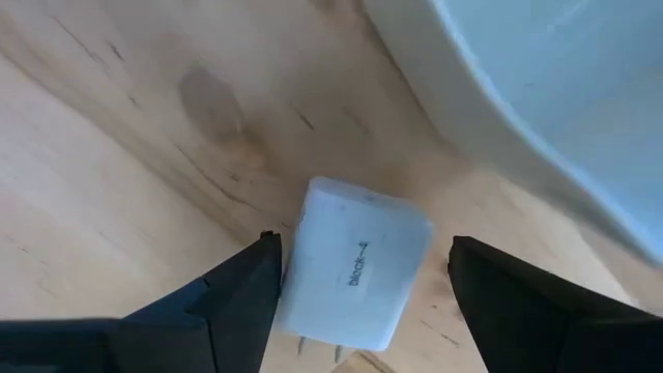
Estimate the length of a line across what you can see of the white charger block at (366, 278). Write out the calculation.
Physical span ≈ 3.9 cm
Edges: (288, 255), (410, 291)
Span in the image = √((410 − 288)² + (291 − 255)²) = 127 px
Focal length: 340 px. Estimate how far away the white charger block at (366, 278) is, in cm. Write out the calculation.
Distance from the camera = focal length × physical span / span in the image = 340 × 3.9 / 127 = 10.4 cm
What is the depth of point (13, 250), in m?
0.112
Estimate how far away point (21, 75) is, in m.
0.101
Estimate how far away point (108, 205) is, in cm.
11.2
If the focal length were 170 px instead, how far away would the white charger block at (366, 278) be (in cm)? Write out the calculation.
Distance from the camera = focal length × physical span / span in the image = 170 × 3.9 / 127 = 5.2 cm
